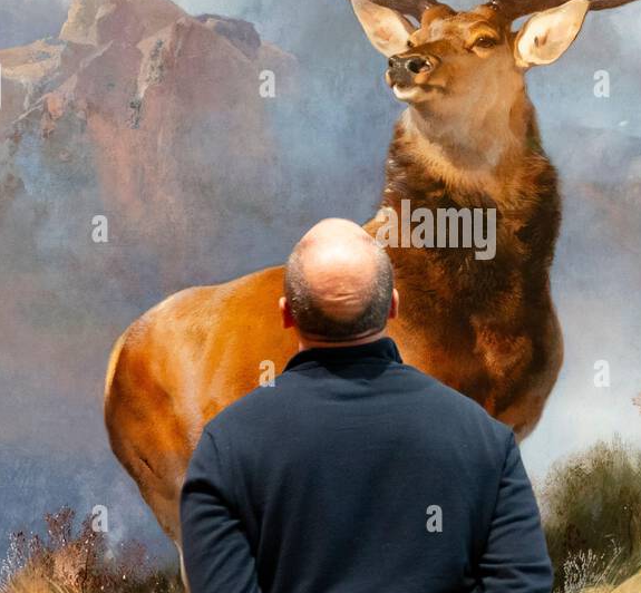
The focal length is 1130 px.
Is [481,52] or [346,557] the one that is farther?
[481,52]

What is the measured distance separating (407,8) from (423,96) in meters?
0.18

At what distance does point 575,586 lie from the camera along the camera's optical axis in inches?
91.0

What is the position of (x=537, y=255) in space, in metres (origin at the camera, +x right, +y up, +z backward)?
(0.45, 0.08, -2.30)

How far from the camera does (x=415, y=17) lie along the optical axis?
231 cm

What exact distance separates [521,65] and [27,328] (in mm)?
1158

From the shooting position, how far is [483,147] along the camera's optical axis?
231 centimetres

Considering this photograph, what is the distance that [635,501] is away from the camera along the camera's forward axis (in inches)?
90.2

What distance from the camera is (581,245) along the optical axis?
2.29 metres

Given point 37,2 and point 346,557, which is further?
point 37,2

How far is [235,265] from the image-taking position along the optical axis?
2.37m

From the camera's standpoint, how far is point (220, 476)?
168 centimetres

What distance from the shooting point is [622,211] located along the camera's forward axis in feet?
7.48

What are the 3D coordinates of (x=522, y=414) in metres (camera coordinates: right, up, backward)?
(0.42, -0.24, -2.31)

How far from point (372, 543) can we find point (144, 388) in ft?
2.90

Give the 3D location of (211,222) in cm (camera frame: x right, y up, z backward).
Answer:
(-22, 15, -237)

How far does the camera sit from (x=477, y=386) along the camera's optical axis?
7.61 feet

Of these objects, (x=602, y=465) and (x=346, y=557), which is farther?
(x=602, y=465)

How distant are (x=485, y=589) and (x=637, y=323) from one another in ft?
2.71

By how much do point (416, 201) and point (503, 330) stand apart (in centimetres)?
32

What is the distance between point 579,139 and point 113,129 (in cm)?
96
